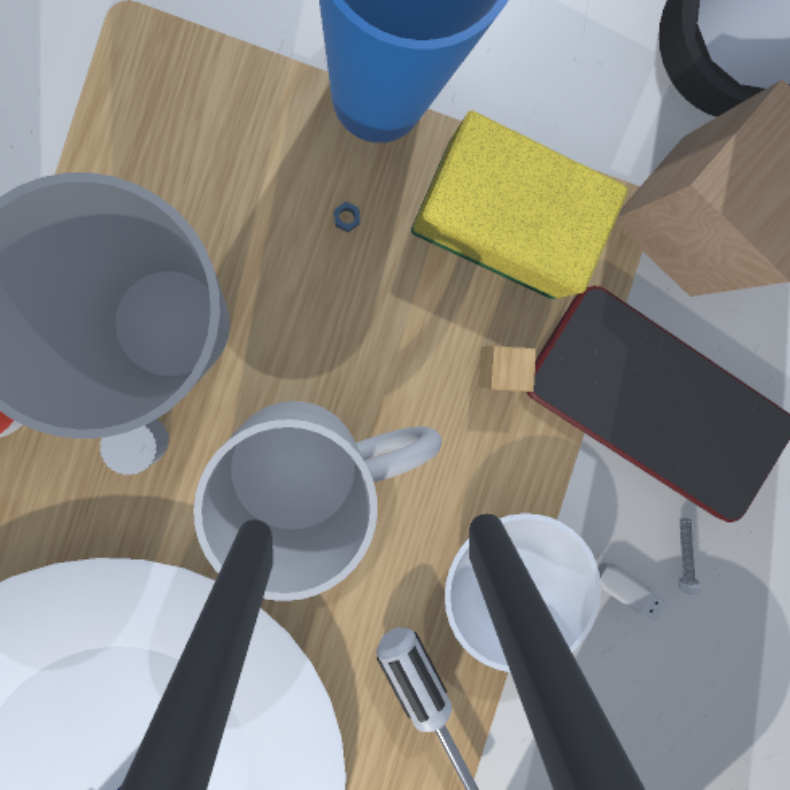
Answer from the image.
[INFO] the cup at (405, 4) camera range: 9.7 inches.
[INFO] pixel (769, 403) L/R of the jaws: Right.
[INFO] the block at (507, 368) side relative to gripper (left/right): Right.
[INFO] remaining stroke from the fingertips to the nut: 7.6 inches.
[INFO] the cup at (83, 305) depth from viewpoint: 9.5 inches.
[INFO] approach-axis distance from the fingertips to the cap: 5.7 inches.
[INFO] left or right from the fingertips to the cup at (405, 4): Right.
